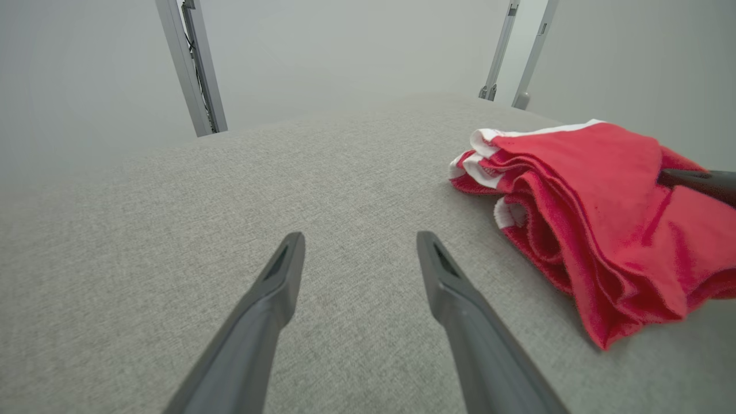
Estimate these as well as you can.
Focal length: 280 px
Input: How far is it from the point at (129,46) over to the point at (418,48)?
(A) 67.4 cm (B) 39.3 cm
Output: A
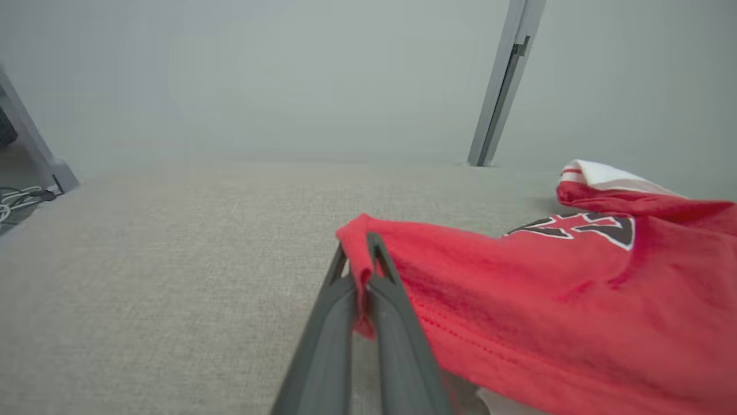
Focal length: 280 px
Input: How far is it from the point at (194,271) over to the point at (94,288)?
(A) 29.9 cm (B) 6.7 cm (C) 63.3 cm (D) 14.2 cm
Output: B
